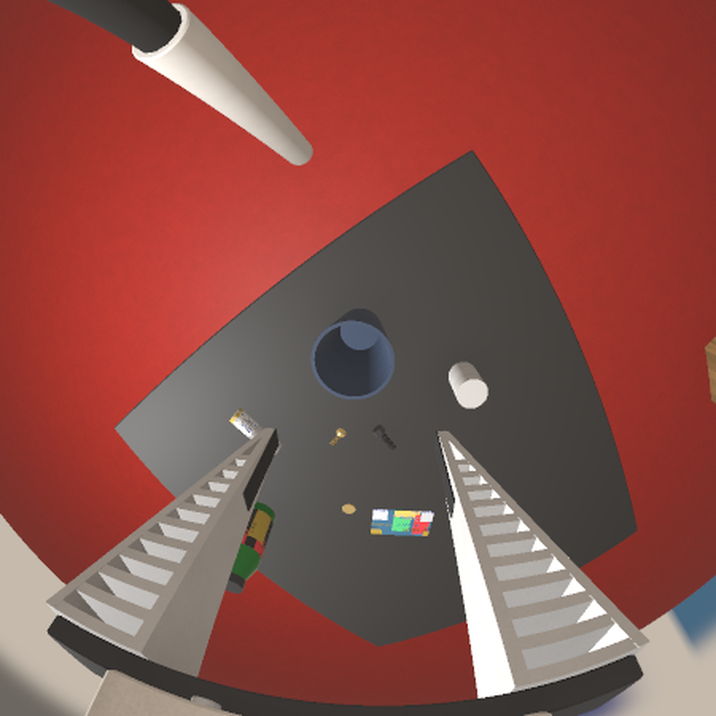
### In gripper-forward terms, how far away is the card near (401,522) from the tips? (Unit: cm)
25.0

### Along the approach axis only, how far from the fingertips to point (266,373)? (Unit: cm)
25.1

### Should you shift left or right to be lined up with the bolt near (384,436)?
right

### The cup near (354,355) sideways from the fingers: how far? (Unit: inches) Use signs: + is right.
-0.7

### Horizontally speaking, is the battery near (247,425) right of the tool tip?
no

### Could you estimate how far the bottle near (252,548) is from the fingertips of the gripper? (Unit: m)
0.369

